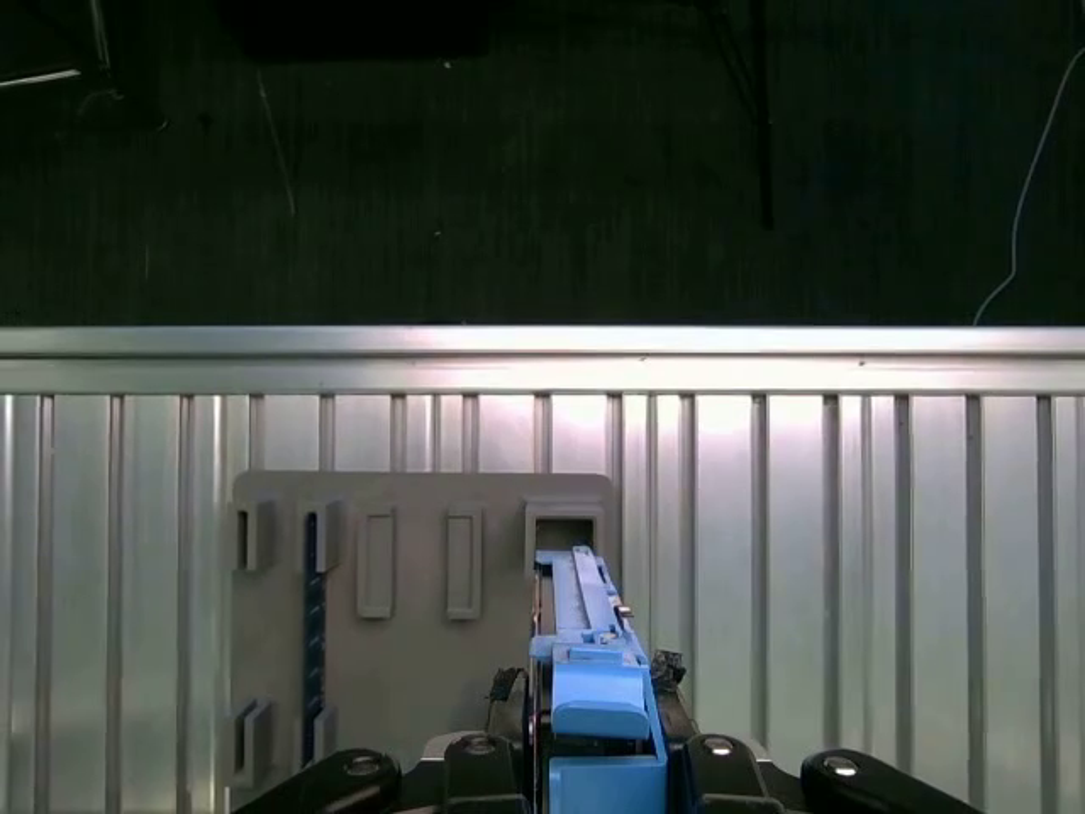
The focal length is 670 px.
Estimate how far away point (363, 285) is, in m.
1.184
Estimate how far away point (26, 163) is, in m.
1.197
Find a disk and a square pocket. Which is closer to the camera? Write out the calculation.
Disk: pixel (582, 614), depth: about 18.0 cm
Square pocket: pixel (570, 531), depth: about 35.5 cm
Compare the depths: 18.0 < 35.5
Closer to the camera: disk
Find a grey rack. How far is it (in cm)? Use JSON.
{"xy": [407, 653], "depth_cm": 35.6}
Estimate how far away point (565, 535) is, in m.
0.356
